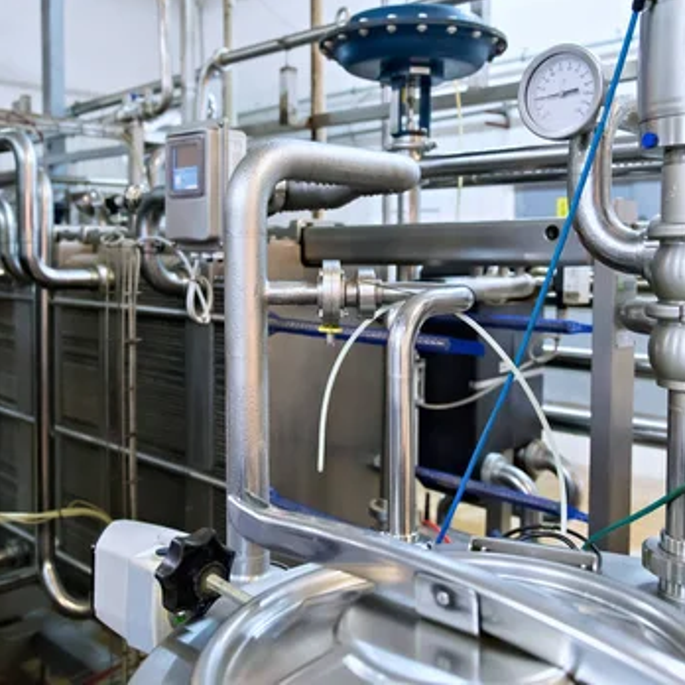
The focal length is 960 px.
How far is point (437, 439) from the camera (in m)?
2.480
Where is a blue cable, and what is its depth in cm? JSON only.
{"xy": [552, 266], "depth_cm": 122.1}
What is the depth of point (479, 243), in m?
1.948
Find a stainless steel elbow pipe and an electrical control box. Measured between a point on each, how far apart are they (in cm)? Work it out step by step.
Stainless steel elbow pipe: pixel (252, 298), depth ≈ 121.2 cm
Electrical control box: pixel (199, 182), depth ≈ 171.2 cm
Offset across the image ≈ 24.7 cm
Depth offset = 171.2 - 121.2 = 50.0 cm
Total distance = √(offset across the image² + depth offset²) = √(24.7² + 50.0²) = 55.8 cm
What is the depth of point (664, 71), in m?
1.037
